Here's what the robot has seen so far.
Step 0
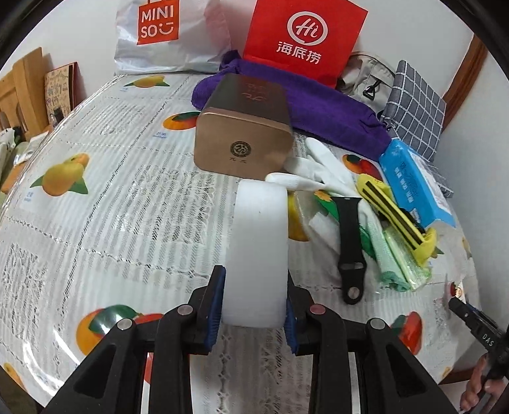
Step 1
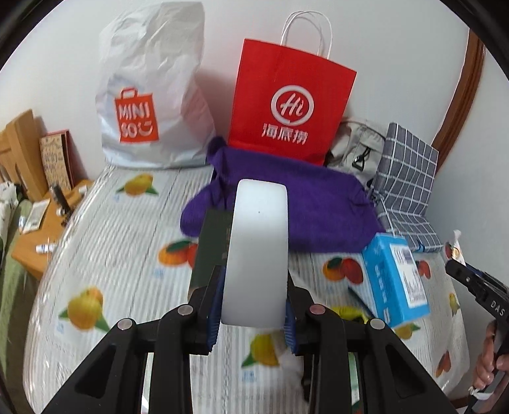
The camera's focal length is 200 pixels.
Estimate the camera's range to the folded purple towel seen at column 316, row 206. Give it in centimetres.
39
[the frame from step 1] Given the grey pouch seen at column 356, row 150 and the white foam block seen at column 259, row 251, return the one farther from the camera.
grey pouch
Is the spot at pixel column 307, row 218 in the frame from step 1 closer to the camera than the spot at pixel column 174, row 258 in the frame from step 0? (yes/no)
no
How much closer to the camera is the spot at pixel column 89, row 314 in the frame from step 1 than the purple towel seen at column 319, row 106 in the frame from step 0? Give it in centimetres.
20
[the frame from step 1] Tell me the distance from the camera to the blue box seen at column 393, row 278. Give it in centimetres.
24
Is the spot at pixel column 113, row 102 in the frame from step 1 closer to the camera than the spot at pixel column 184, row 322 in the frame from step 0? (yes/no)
no
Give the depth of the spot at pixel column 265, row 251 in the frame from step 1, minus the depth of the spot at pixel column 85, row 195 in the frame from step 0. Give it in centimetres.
-4
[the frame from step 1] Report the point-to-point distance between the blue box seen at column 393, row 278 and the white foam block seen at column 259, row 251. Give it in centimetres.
26
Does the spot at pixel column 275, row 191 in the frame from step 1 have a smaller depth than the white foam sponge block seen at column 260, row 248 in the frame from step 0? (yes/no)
no
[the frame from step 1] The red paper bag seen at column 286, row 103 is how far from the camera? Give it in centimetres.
35
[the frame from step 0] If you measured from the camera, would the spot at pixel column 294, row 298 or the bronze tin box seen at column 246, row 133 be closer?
spot at pixel column 294, row 298
